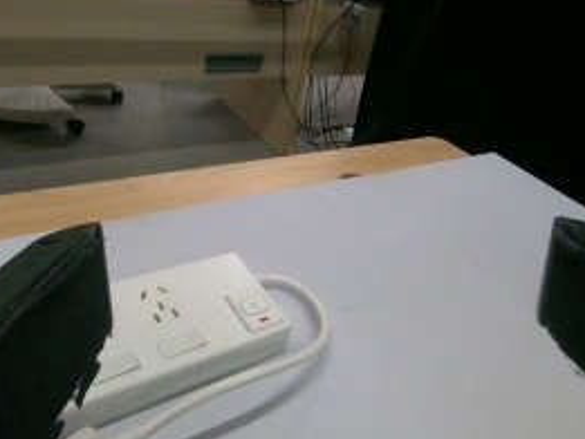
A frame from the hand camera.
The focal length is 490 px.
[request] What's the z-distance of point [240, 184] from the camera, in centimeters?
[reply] 57 cm
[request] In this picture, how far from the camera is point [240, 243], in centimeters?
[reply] 44 cm
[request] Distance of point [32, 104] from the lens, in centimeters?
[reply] 174 cm
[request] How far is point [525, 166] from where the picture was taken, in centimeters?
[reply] 123 cm
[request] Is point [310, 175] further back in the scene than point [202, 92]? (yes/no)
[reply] no
